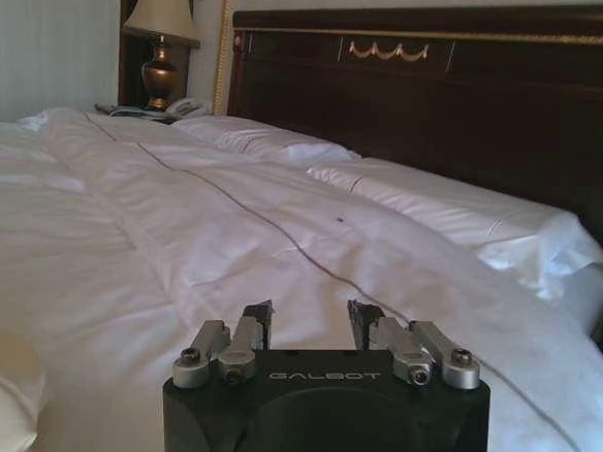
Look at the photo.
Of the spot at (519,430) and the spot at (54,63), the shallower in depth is the spot at (519,430).
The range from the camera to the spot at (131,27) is 2209 mm.
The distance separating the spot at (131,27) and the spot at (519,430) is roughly 2536 mm.
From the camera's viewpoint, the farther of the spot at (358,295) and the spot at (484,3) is the spot at (484,3).
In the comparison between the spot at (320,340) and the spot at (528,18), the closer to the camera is the spot at (320,340).
